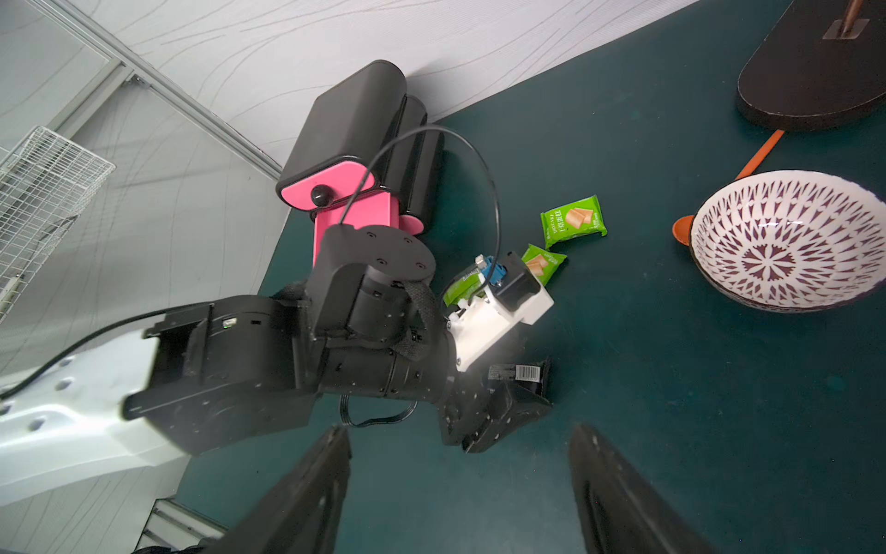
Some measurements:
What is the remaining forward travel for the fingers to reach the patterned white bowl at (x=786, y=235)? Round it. Looks like 20 centimetres.
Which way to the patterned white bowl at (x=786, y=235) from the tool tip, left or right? Easy: right.
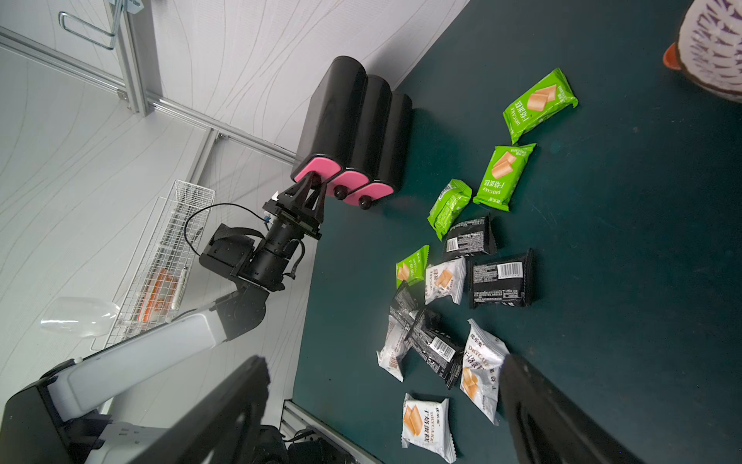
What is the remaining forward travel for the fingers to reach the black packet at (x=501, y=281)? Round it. Looks like 17 centimetres.
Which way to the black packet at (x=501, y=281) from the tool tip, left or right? Easy: right.
